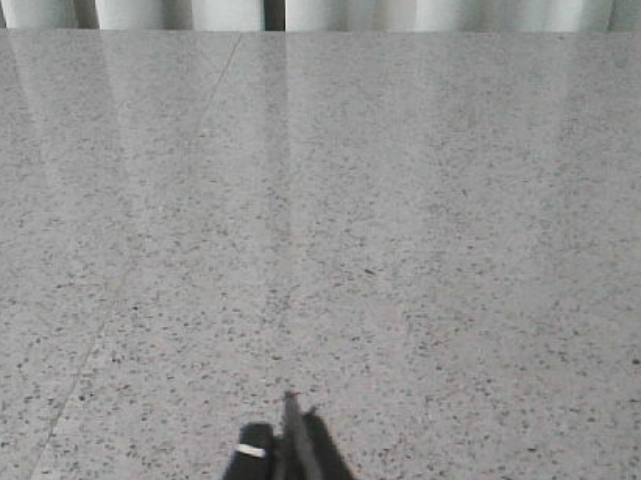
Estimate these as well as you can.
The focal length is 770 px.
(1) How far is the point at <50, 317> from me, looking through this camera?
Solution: about 0.359 meters
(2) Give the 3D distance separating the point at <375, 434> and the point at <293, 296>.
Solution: about 0.094 meters
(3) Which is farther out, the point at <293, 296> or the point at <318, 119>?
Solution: the point at <318, 119>
